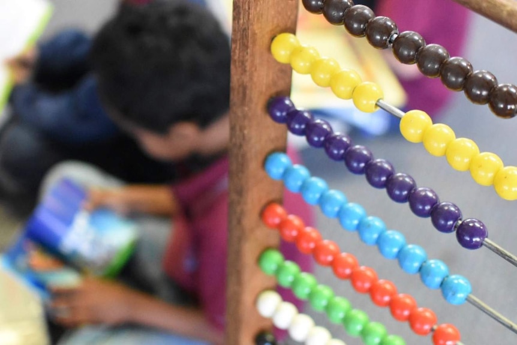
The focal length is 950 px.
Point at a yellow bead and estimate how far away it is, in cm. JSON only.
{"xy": [461, 153], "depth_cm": 56.0}
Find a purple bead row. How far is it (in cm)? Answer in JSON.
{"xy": [379, 172], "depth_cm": 61.4}
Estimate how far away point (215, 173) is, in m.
0.89
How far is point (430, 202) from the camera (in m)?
0.60
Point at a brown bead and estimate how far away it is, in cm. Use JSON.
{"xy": [479, 86], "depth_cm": 53.4}
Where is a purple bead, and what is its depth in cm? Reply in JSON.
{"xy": [445, 216], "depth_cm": 58.8}
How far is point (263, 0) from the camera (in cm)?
57.6
